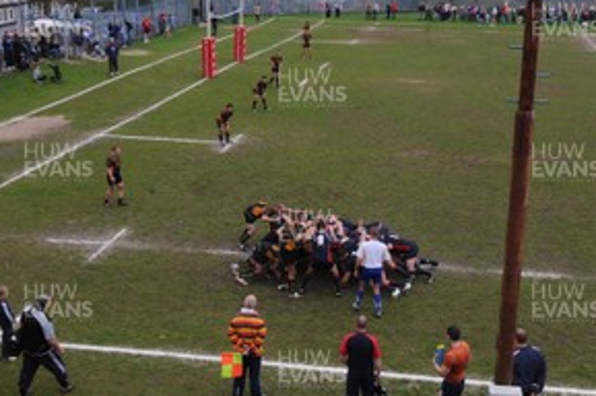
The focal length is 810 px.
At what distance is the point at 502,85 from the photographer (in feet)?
116

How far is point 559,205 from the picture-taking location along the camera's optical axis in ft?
64.3

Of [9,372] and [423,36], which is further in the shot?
[423,36]

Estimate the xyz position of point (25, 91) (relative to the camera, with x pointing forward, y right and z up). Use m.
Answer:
(33.18, -11.02, 4.32)

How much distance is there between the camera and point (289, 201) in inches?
763

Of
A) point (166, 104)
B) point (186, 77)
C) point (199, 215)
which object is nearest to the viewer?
point (199, 215)

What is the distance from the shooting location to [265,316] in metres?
13.8

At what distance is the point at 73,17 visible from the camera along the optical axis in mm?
47121

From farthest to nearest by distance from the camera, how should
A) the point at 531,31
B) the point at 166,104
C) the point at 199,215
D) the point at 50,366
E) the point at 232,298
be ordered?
the point at 166,104 > the point at 199,215 > the point at 232,298 > the point at 50,366 > the point at 531,31

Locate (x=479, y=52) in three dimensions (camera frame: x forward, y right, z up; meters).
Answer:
(45.74, 10.38, 8.31)

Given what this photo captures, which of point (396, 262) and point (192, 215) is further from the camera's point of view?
point (192, 215)

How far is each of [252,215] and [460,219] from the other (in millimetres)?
5093

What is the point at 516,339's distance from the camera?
34.1ft

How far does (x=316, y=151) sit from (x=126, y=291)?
10.5m

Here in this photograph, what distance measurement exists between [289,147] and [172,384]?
13797mm

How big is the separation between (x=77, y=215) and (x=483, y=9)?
180ft

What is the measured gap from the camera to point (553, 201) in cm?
1992

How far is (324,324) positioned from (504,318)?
4.52 m

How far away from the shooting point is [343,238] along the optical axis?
1496 centimetres

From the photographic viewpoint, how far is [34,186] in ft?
68.4

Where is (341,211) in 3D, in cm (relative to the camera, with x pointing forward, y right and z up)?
(1869, 101, -31)

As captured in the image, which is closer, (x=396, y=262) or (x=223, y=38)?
(x=396, y=262)

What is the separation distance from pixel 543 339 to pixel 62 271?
8.92 metres
